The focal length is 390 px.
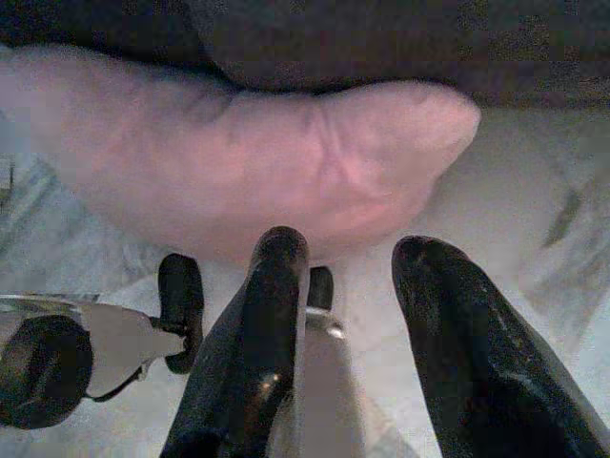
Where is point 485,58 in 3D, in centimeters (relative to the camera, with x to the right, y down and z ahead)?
(13.9, -12.3, 28.8)

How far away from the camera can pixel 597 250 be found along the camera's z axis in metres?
0.61

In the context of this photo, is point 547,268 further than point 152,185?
Yes

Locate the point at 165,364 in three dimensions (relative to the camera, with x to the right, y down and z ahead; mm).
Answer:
(-228, 237, 636)

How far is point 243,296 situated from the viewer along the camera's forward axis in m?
0.07

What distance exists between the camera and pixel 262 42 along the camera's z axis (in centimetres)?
27.8

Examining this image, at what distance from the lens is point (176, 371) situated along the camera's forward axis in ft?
1.95

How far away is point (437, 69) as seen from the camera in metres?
0.30

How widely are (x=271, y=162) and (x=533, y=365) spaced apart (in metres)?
0.29

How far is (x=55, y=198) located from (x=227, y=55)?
56.4 cm

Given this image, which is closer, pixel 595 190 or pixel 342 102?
pixel 342 102

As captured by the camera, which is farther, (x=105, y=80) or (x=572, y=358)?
(x=572, y=358)

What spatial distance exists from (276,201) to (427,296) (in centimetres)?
29.2

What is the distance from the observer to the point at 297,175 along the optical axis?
0.34 m

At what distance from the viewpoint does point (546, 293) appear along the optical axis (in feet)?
2.03

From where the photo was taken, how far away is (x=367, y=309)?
632mm

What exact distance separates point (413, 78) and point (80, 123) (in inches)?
11.34

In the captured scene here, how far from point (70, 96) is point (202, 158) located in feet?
0.40

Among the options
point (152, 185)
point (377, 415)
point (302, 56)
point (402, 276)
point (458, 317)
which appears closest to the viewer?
point (458, 317)

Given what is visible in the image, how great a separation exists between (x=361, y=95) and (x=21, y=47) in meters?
0.29

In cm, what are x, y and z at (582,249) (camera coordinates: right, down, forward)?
(45.6, 4.5, 61.6)

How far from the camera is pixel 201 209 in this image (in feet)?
1.25

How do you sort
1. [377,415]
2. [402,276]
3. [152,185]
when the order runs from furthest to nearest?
[377,415] → [152,185] → [402,276]
